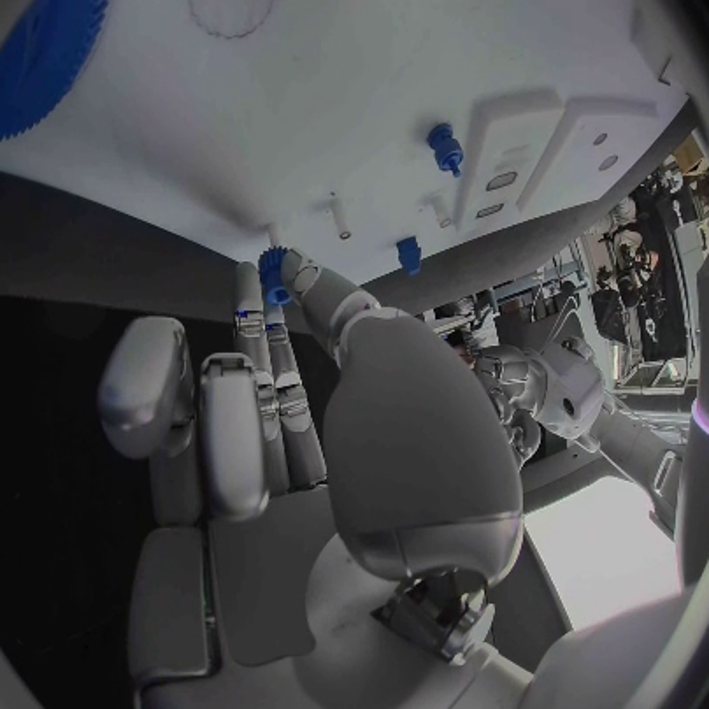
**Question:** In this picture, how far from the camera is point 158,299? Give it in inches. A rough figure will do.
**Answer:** Point 158,299 lies at roughly 6 in from the camera.

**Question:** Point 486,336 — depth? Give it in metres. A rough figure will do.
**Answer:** Relative to the camera, point 486,336 sits at a depth of 1.57 m.

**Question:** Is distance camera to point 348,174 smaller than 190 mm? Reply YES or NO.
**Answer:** YES

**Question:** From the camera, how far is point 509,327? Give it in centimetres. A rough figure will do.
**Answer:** Point 509,327 has a depth from the camera of 128 cm.

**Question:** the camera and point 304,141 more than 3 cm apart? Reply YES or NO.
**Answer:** YES

